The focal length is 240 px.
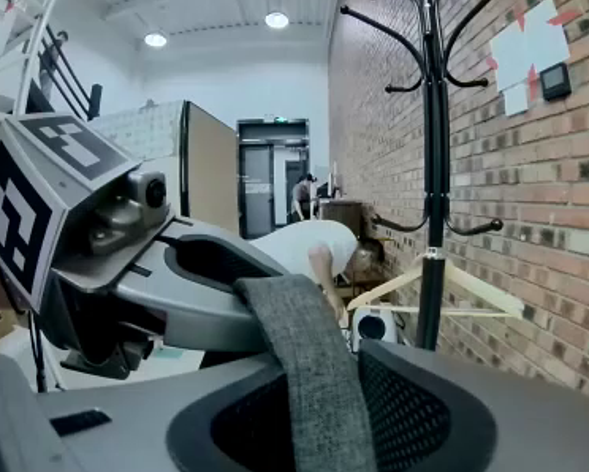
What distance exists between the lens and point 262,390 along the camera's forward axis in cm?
7.8

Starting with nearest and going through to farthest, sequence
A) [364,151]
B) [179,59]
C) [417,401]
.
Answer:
[417,401] < [364,151] < [179,59]

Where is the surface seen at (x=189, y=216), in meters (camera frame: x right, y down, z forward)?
(-0.713, -0.129, 1.604)

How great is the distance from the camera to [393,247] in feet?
5.362

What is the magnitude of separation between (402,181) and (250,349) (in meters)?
1.535

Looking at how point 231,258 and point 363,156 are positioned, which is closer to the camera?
point 231,258

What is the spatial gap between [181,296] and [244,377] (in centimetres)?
5.3

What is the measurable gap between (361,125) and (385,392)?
267.2 centimetres

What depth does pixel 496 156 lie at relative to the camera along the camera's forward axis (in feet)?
1.972

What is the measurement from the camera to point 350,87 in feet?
9.057

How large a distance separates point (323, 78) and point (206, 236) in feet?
19.114

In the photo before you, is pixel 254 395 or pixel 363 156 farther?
pixel 363 156

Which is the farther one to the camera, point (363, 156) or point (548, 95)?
point (363, 156)

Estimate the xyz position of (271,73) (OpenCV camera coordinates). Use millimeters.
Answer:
(-621, -3523, 4693)

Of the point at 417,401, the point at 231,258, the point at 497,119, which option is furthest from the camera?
the point at 497,119

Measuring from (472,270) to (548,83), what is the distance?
2.291 ft

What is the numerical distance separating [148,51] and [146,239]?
6.851 meters

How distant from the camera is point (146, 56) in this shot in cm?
443.0

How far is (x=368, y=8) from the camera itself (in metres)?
1.705

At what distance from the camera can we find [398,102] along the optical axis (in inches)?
53.65

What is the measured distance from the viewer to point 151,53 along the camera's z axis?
4414 millimetres

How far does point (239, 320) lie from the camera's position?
0.113 m

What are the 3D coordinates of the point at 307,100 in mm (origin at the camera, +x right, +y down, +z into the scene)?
(211, -2975, 4852)
